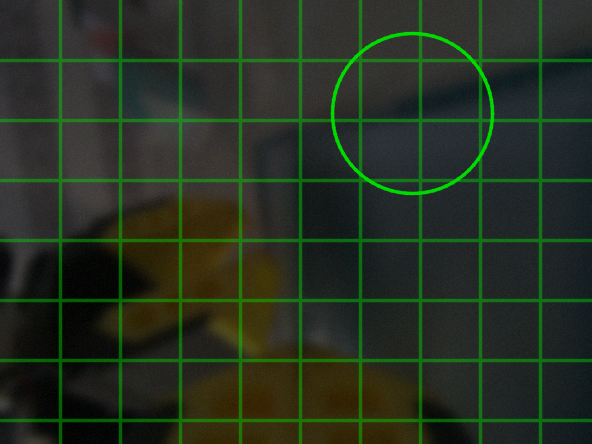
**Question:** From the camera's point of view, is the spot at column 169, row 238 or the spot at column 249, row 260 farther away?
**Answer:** the spot at column 169, row 238

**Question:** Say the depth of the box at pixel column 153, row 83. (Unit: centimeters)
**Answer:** 22.3 cm

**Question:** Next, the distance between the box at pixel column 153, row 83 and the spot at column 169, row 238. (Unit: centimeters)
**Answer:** 11.3 cm

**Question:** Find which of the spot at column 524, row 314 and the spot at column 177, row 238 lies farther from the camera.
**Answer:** the spot at column 177, row 238

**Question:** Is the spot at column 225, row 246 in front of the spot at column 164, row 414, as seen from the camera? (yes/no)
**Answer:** no

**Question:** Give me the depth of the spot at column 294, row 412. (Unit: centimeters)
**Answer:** 6.2 cm

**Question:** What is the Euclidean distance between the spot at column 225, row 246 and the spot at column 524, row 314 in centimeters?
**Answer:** 14.3 cm

